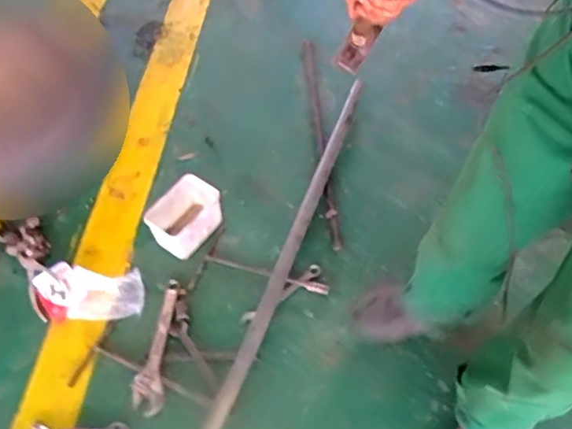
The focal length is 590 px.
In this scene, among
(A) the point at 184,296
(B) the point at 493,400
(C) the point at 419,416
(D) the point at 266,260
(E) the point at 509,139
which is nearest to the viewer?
(E) the point at 509,139

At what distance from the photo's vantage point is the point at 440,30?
1690 mm

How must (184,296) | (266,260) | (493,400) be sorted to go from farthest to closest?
(266,260) → (184,296) → (493,400)

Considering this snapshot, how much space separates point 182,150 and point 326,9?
2.213 ft

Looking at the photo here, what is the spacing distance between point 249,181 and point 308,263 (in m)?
0.265

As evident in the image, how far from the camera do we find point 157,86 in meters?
1.591

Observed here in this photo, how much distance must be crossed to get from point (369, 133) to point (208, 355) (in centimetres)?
67.7

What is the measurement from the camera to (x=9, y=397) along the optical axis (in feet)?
3.816

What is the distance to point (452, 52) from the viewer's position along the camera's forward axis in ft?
5.217

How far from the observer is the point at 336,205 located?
1.352m

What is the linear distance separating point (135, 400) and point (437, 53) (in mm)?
1153

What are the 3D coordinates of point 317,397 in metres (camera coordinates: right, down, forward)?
(0.060, 0.348, 1.120)

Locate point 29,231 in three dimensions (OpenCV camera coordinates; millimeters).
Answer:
(-578, 39, 1336)

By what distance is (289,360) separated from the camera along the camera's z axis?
45.86 inches

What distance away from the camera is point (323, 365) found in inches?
45.48

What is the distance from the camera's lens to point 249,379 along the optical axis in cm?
113.4

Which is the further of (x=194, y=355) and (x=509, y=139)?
(x=194, y=355)

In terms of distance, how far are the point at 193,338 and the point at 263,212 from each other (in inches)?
13.82

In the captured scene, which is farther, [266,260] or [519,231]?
[266,260]

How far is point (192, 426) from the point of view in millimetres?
1082

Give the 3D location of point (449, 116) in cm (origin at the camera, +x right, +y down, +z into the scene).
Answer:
(43.6, -26.0, 156.0)

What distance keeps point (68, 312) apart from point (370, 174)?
0.744 meters

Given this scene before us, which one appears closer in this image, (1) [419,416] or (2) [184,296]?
(1) [419,416]
